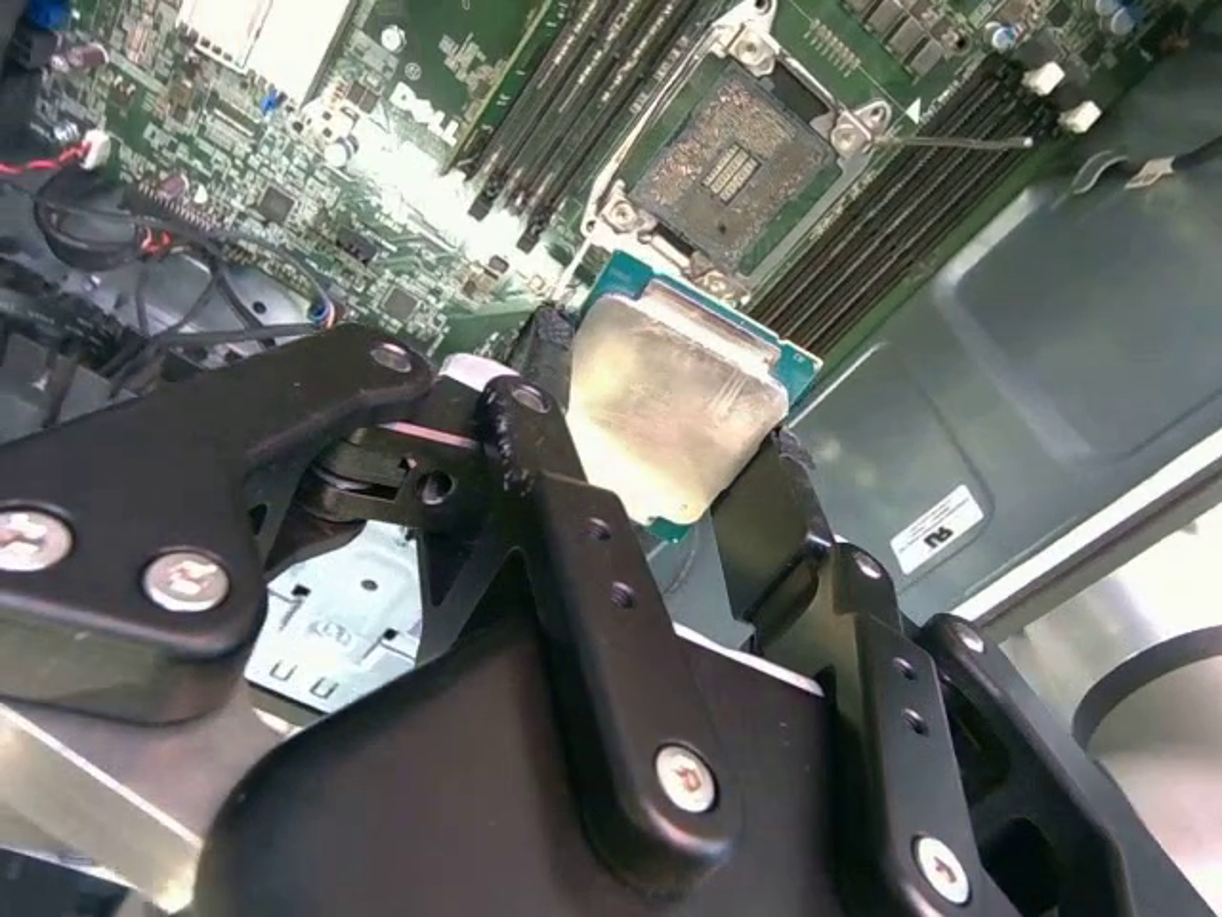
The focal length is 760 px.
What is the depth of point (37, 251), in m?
0.282
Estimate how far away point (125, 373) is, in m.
0.255
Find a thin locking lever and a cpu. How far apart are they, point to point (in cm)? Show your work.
Thin locking lever: at (959, 140), depth: about 26.4 cm
Cpu: at (669, 405), depth: about 14.2 cm
Difference in the image plane: about 15.1 cm
Depth difference = 26.4 - 14.2 = 12.2 cm
Distance = sqrt(difference in the image plane^2 + depth difference^2) = sqrt(15.1^2 + 12.2^2) = 19.4 cm
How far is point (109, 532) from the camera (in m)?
0.061
